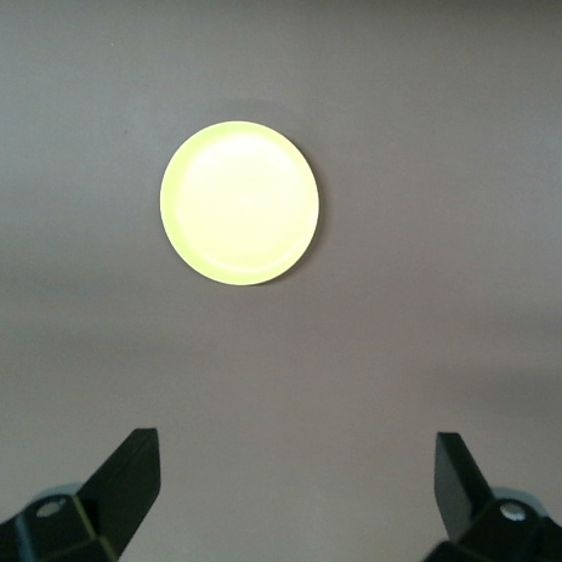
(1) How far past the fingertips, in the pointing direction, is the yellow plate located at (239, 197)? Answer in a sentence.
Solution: Only counting the approach direction, the yellow plate located at (239, 197) is forward of the fingertip plane by 40.5 cm.
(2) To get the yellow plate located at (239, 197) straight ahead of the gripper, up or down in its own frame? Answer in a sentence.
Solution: In the gripper frame, the vertical direction toward the yellow plate located at (239, 197) is up.
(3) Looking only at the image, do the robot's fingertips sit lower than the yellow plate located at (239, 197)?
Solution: Yes.
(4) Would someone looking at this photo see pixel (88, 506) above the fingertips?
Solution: No.
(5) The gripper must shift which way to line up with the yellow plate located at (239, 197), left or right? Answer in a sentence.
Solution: Measured against the claw, the yellow plate located at (239, 197) lies left.
